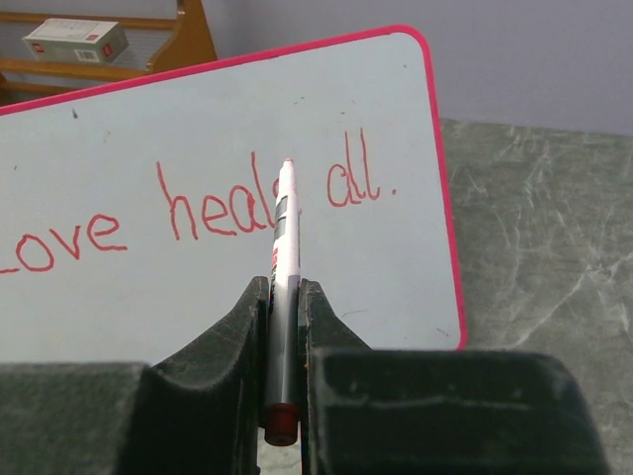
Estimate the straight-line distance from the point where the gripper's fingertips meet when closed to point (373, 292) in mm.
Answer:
238

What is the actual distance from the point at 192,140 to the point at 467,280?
0.33 metres

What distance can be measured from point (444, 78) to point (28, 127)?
522mm

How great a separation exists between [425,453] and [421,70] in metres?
0.35

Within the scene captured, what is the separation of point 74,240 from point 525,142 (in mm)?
583

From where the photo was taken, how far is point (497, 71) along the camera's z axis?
0.59 metres

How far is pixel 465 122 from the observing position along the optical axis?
652mm

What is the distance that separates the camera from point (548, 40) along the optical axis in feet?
1.77

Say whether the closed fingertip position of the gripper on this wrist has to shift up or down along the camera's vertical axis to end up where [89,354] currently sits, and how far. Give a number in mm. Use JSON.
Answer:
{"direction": "down", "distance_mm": 81}

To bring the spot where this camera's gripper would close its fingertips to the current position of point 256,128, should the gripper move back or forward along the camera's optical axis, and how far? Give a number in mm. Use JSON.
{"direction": "forward", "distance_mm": 184}

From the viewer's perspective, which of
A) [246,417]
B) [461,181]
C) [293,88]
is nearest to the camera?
[246,417]

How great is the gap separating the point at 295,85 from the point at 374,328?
8.55 inches

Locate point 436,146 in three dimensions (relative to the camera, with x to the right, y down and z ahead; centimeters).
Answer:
(9.9, -7.5, 35.6)

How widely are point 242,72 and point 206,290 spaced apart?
176mm

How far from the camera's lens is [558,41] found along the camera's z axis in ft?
1.77

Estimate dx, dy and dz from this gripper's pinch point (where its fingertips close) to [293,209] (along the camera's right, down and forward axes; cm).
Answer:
(-0.1, -2.9, 2.4)

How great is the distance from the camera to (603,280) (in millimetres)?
473

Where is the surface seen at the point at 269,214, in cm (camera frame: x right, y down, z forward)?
(-3.9, -1.9, 35.0)

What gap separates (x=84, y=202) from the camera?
12.97 inches

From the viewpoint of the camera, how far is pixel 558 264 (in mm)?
489

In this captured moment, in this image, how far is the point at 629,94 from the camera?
0.57m

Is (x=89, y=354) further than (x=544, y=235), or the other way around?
(x=544, y=235)

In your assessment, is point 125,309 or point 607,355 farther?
point 607,355

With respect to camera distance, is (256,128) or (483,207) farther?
(483,207)

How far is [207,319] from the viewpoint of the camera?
36.3 centimetres

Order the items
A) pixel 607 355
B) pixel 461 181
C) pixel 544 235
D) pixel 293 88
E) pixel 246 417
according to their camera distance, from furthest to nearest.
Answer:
pixel 461 181 > pixel 544 235 > pixel 607 355 > pixel 293 88 > pixel 246 417

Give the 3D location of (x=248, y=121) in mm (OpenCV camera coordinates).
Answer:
(-53, -90, 331)
